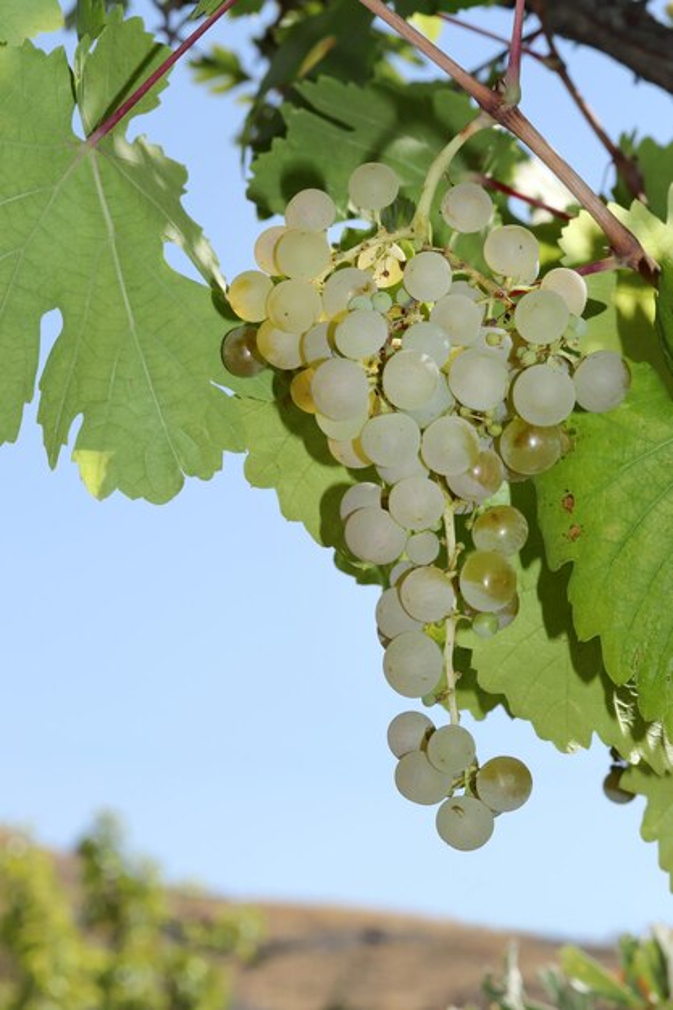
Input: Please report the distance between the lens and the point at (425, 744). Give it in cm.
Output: Measured from the camera, the point at (425, 744) is 54.5cm away.
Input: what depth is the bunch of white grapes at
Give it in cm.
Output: The distance between the camera and the bunch of white grapes comes out to 53.1cm.
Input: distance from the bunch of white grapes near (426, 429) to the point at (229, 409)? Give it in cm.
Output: Between the bunch of white grapes near (426, 429) and the point at (229, 409), the distance is 11.1cm.
